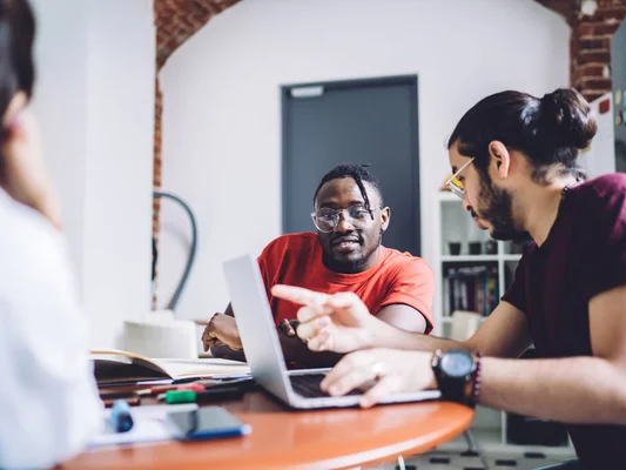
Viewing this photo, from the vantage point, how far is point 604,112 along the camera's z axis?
352 centimetres

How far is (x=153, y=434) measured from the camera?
31.4 inches

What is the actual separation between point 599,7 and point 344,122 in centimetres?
190

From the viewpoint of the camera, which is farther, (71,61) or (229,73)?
(229,73)

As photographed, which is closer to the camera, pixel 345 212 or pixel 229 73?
pixel 345 212

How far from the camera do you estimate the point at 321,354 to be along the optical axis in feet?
5.32

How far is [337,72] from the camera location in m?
4.74

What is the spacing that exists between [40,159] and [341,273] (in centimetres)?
151

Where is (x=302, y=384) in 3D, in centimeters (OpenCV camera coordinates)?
(-2, 28, 116)

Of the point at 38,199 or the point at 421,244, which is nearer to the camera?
the point at 38,199

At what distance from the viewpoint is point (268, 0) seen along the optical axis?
192 inches

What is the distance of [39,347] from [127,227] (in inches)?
132

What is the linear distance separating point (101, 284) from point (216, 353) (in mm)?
1746

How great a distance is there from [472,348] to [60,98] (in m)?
2.71

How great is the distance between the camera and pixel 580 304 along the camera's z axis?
1.17 m

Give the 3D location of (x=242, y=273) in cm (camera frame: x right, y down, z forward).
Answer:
(-12, 6, 103)

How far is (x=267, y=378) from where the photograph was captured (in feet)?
3.65

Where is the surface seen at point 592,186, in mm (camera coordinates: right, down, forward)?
(527, -92, 1166)

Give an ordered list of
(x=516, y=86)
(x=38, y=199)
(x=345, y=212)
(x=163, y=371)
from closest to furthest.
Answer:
(x=38, y=199), (x=163, y=371), (x=345, y=212), (x=516, y=86)

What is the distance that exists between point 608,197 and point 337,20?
13.1 ft

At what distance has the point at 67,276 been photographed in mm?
568

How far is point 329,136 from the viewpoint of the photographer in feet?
15.7

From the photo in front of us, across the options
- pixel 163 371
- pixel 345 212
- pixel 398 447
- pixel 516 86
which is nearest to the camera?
pixel 398 447
